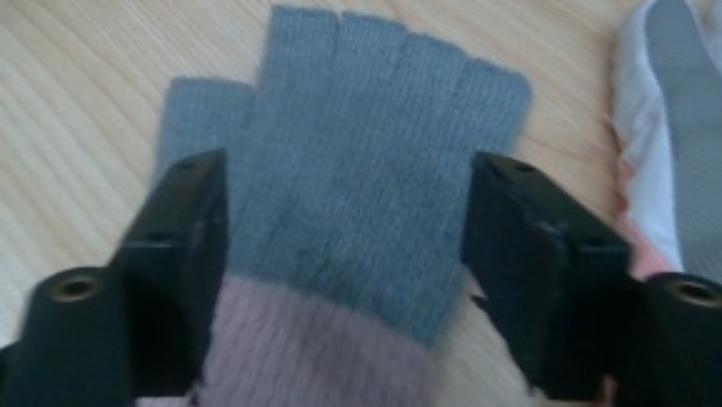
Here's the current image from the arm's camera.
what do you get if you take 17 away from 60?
60 minus 17 is 43.
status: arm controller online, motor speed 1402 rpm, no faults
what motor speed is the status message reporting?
it's reporting a motor speed of 1402 rpm.
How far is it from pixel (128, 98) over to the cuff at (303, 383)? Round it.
~11cm
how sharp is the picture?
pretty soft and blurry
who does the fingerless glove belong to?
i can't tell who owns it from the photo.
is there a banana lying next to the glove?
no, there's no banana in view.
